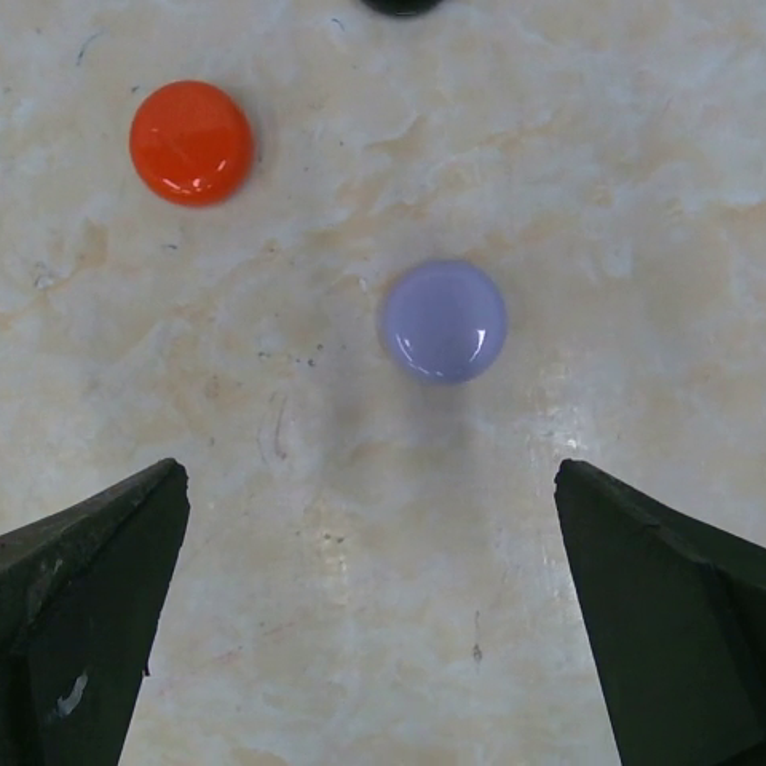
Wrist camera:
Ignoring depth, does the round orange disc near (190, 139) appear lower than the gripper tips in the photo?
No.
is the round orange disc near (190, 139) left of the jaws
yes
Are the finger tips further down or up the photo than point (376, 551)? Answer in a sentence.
In the photo, the finger tips appear further up.
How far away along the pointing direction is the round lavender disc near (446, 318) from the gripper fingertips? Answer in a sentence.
The gripper's remaining advance to be level with the round lavender disc near (446, 318) is 3.7 in.
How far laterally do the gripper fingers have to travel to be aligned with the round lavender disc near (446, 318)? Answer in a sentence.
The side-to-side move that centers the gripper on the round lavender disc near (446, 318) is 1.0 in right.
